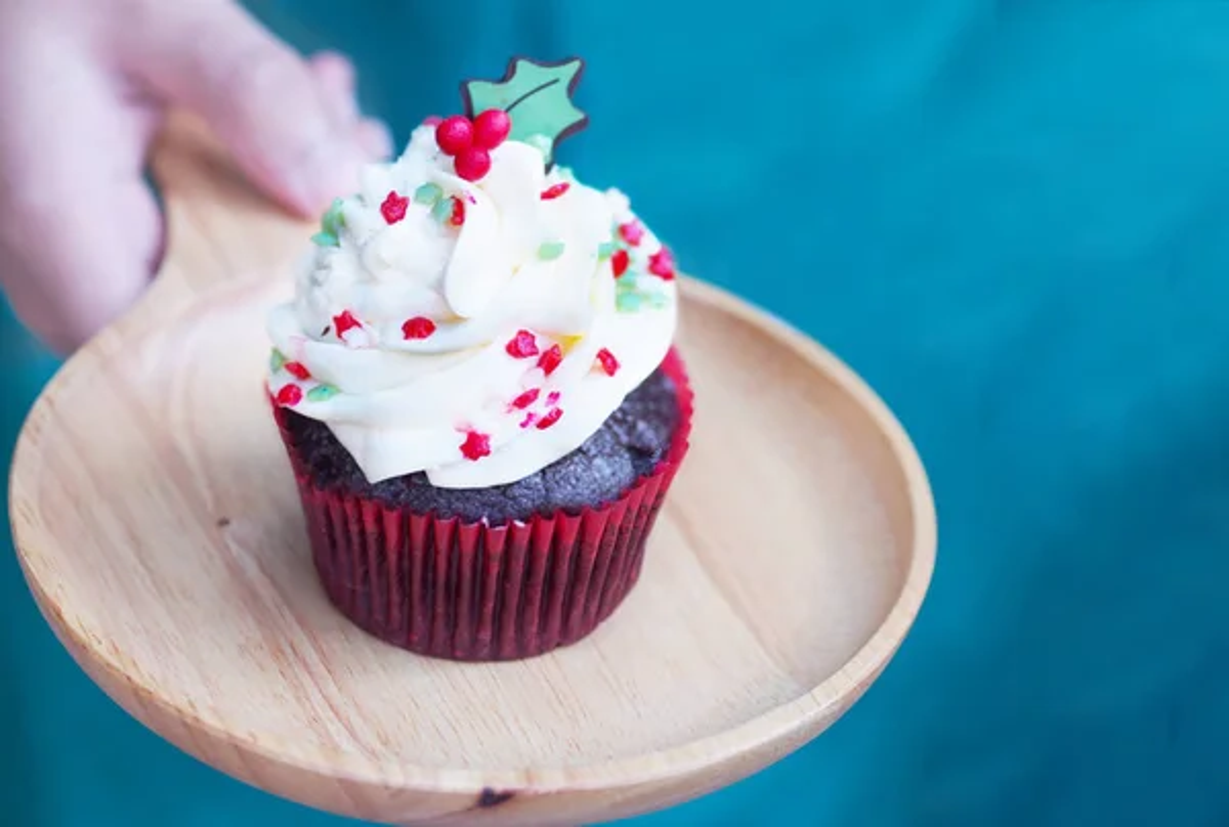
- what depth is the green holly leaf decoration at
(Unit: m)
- 0.333m
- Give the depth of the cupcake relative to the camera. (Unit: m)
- 0.320m
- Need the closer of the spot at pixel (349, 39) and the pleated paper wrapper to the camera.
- the pleated paper wrapper
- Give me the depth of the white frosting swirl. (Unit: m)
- 0.318m
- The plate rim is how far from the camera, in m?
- 0.291m
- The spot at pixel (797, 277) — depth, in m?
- 0.437m
